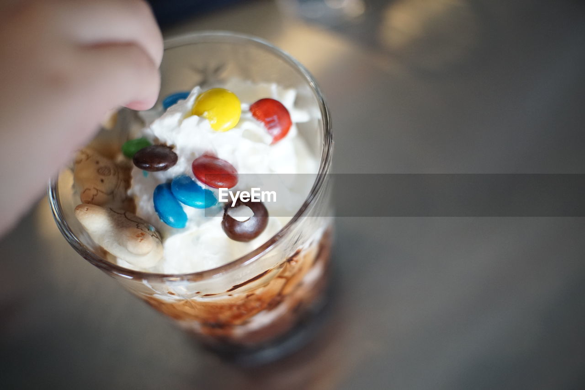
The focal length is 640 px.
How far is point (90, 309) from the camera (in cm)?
25.1
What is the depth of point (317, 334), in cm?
23.9
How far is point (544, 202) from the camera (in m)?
0.25
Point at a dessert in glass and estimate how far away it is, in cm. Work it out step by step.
Location: (184, 181)
Edge pixels: (208, 345), (217, 31)
Apparent span = sqrt((217 - 208)**2 + (345 - 31)**2) = 314 px
True span ~ 9.3 cm
Depth = focal length * true span / apparent span = 640 * 9.3 / 314 = 19.0 cm
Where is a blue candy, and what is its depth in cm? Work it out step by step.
Location: (192, 193)
Edge pixels: (172, 182), (214, 204)
Apparent span = sqrt((214 - 172)**2 + (204 - 182)**2) = 47 px
True span ~ 1.3 cm
Depth = focal length * true span / apparent span = 640 * 1.3 / 47 = 17.7 cm
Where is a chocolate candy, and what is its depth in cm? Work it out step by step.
Location: (246, 225)
Edge pixels: (224, 231), (267, 212)
Apparent span = sqrt((267 - 224)**2 + (231 - 212)**2) = 47 px
True span ~ 1.3 cm
Depth = focal length * true span / apparent span = 640 * 1.3 / 47 = 17.7 cm
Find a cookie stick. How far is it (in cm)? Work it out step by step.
Location: (121, 234)
Edge pixels: (76, 207), (161, 258)
Apparent span = sqrt((161 - 76)**2 + (258 - 207)**2) = 99 px
True span ~ 2.7 cm
Depth = focal length * true span / apparent span = 640 * 2.7 / 99 = 17.5 cm
